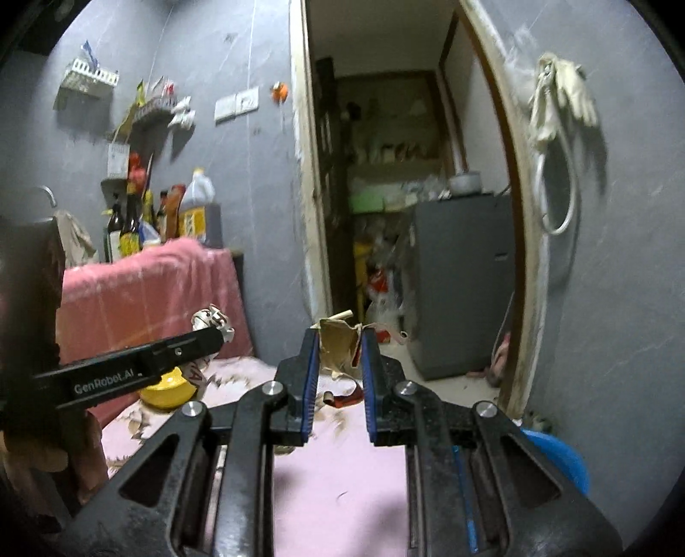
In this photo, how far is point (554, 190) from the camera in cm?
58.9

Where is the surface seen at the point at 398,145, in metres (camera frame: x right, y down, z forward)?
(0.477, -0.999, 1.862)

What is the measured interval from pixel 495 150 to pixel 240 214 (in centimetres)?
126.1

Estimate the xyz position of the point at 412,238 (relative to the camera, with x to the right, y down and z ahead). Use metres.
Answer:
(0.338, -0.156, 1.144)

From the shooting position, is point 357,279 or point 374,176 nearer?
point 357,279

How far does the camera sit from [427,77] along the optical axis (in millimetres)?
1646

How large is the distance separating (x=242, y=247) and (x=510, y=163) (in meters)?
0.954

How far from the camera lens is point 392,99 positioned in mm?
1786

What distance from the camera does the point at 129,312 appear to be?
359 mm

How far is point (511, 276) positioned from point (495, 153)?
65.3cm

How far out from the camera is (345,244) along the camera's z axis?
159.6 cm

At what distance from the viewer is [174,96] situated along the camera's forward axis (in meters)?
0.732

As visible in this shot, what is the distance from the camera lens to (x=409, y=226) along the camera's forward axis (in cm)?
118.6

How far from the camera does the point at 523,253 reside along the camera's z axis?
72.2 centimetres

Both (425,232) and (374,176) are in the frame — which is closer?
(425,232)

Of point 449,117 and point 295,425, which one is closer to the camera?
point 295,425

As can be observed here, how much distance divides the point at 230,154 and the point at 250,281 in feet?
1.407

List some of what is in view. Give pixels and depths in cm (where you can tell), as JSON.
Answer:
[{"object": "torn tan-and-red paper wrapper", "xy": [338, 349], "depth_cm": 12.6}, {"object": "blue plastic tub", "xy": [552, 459]}]
